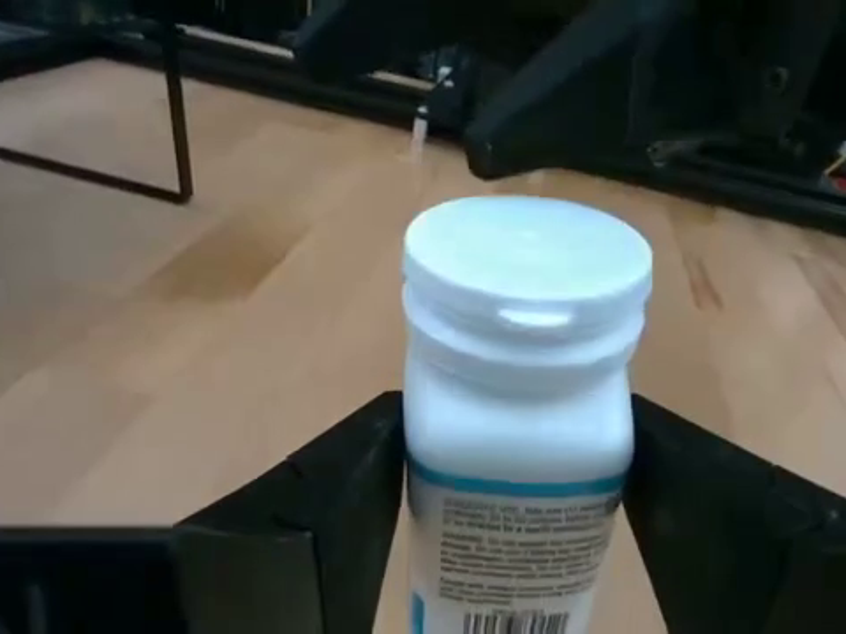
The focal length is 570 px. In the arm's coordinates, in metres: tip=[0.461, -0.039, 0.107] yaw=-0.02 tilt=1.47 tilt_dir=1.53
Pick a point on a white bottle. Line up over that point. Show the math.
White bottle: at (520, 388)
Going straight down, the gripper lands at: (512, 421)
Gap right in the picture ≈ -0.006 m
Gap up in the picture ≈ -0.022 m (as if seen from straight overhead; perspective puts the point's pixel above the landing spot)
Picture right, in the arm's axes = (cos(yaw), sin(yaw)) = (cos(-0.02), sin(-0.02)) = (1.000, -0.020)
Picture up, in the arm's axes = (-sin(yaw), cos(yaw)) = (0.020, 1.000)
Move = gap right · picture right + gap up · picture up = -0.006 · (1.000, -0.020) + (-0.022) · (0.020, 1.000) = (-0.006, -0.022) m
New position = tip + move = (0.461, -0.039) + (-0.006, -0.022) = (0.455, -0.061) m
Length of the move = √((-0.006)² + (-0.022)²) = 0.023 m
Lined up before moving (within 0.02 m)? 0.023 ≥ 0.02, so no
